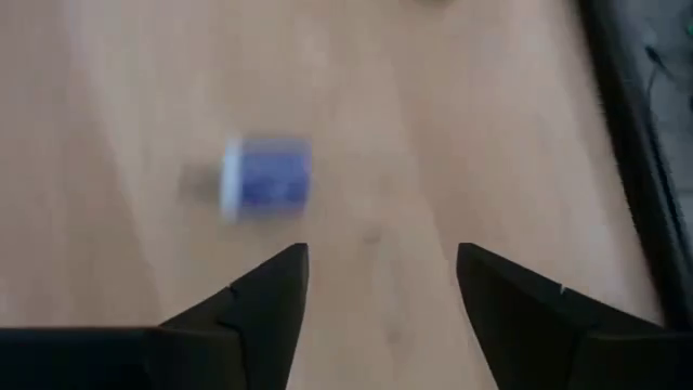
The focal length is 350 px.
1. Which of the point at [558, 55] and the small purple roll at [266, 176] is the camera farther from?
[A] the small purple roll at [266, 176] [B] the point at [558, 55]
B
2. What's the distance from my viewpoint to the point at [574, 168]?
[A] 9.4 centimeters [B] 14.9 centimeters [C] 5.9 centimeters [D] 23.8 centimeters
D
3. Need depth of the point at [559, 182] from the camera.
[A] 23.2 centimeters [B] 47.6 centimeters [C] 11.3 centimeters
A
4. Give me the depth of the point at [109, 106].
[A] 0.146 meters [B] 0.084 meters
A
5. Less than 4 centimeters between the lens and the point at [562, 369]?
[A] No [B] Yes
A
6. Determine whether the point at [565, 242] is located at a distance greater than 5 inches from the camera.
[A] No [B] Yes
B
